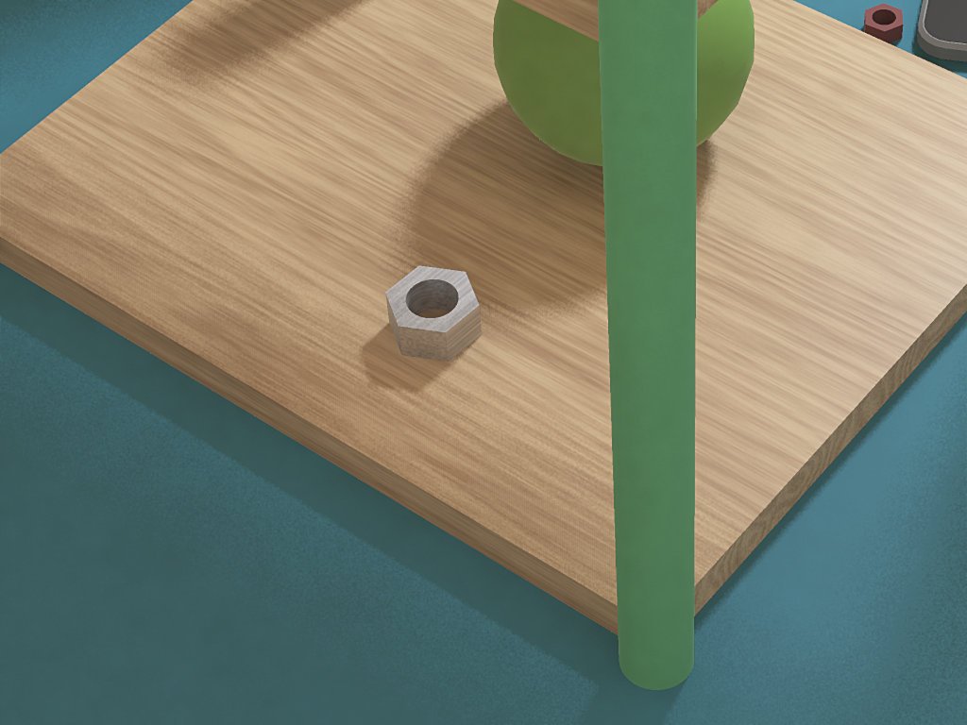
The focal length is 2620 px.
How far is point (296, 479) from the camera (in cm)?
79.4
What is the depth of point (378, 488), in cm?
78.8
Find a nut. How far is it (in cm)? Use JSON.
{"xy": [428, 296], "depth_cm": 81.3}
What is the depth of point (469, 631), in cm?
75.3
